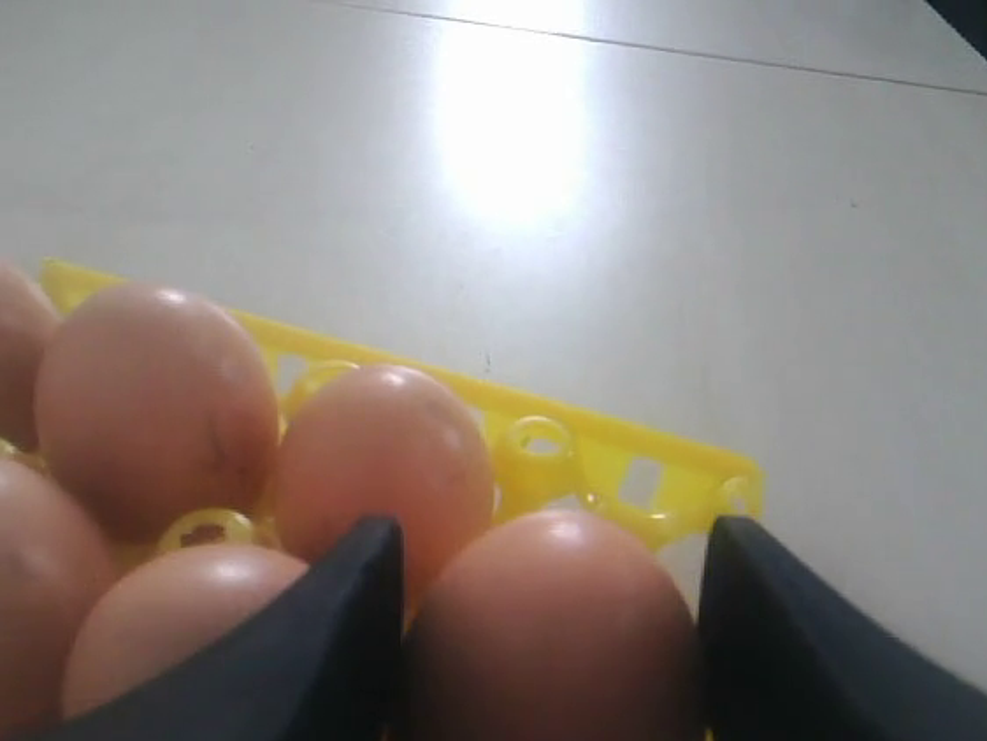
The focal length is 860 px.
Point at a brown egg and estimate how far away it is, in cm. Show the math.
Location: (552, 703)
Edges: (406, 682), (699, 668)
Size in pixels = √((699 − 406)² + (682 − 668)²) = 293 px
True size ≈ 3.8 cm
Depth = focal length × true size ÷ size in pixels = 860 × 3.8 ÷ 293 = 11.2 cm
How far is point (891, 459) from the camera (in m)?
0.273
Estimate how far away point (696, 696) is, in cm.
11.2
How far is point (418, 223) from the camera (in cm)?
34.3
